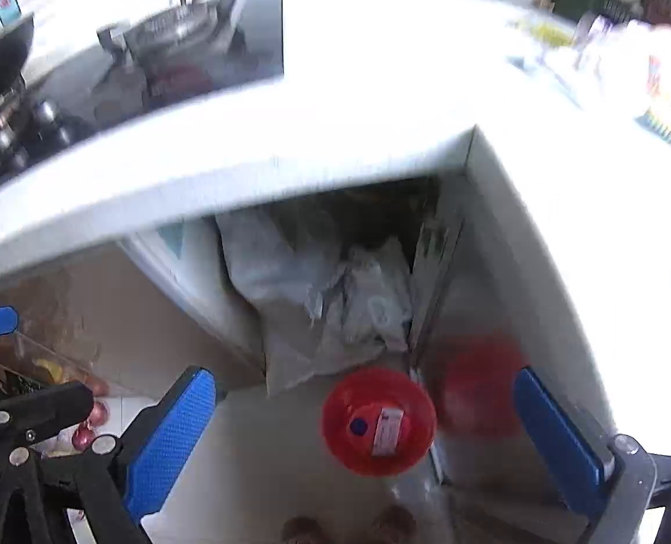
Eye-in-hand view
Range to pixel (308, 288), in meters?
0.594 meters
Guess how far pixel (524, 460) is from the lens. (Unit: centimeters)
26.9 centimeters
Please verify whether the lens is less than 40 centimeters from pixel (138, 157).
yes
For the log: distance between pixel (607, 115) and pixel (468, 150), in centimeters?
14.0 centimeters
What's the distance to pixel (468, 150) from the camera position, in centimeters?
24.6 centimeters
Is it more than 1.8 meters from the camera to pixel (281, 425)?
no
